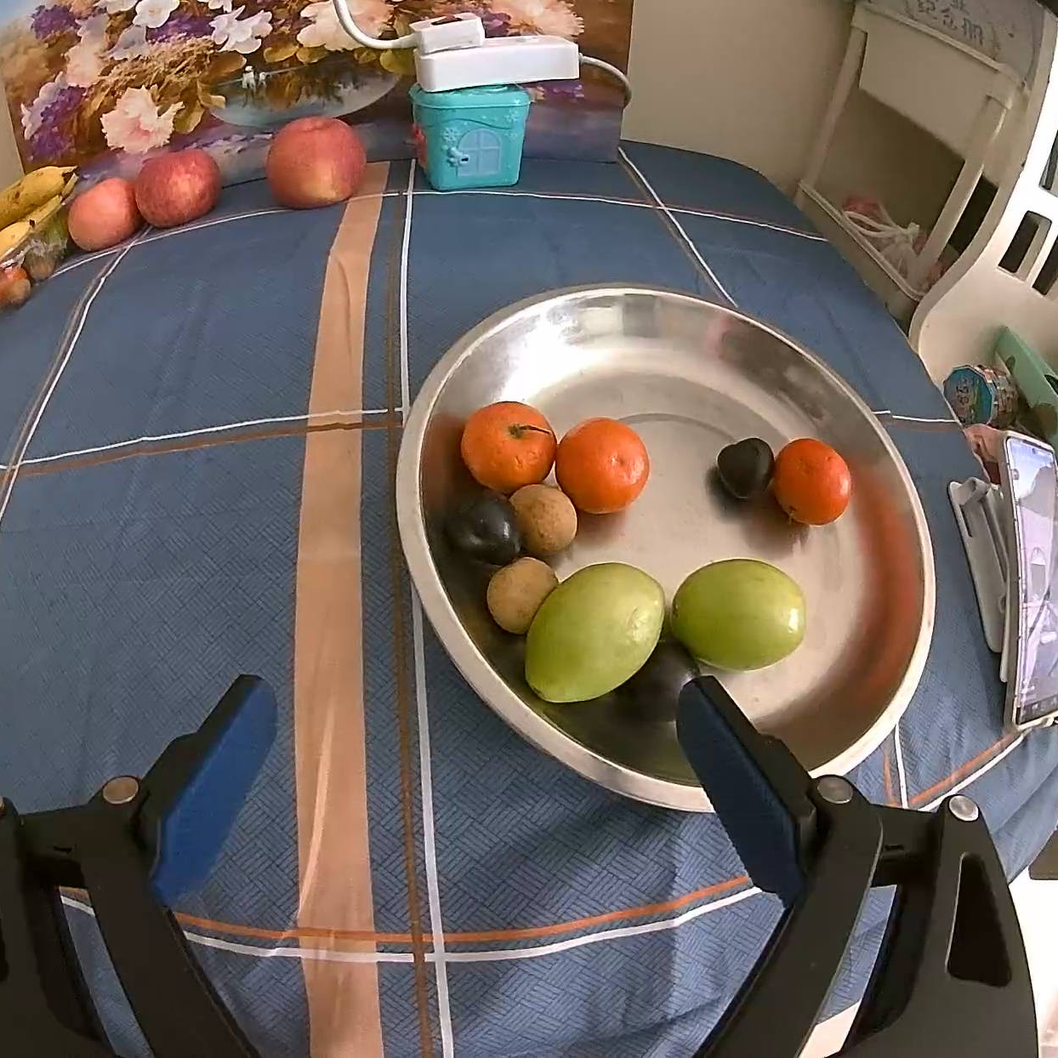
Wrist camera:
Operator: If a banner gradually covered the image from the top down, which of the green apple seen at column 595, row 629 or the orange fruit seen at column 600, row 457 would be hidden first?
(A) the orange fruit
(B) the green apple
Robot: (A) the orange fruit
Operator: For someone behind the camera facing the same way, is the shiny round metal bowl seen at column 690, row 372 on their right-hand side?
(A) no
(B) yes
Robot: (B) yes
